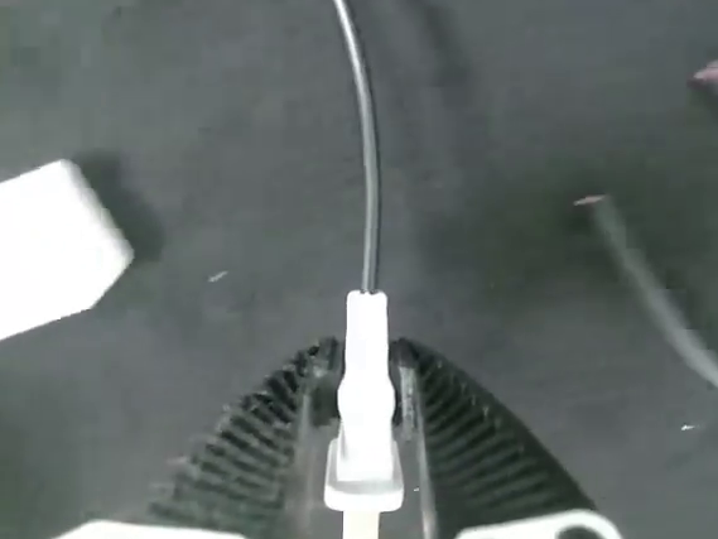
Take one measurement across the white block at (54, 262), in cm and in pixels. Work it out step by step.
Real size ~ 3.7 cm
Endpoints: (23, 174), (72, 313)
Apparent size = sqrt((72 - 23)**2 + (313 - 174)**2) = 147 px
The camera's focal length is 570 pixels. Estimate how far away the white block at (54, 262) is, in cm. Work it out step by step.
Distance = focal length * real size / apparent size = 570 * 3.7 / 147 = 14.3 cm
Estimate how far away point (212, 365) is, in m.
0.172
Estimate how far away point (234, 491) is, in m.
0.087
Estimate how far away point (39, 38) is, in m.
0.123
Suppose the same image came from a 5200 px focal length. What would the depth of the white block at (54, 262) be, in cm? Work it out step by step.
Distance = focal length * real size / apparent size = 5200 * 3.7 / 147 = 130.9 cm
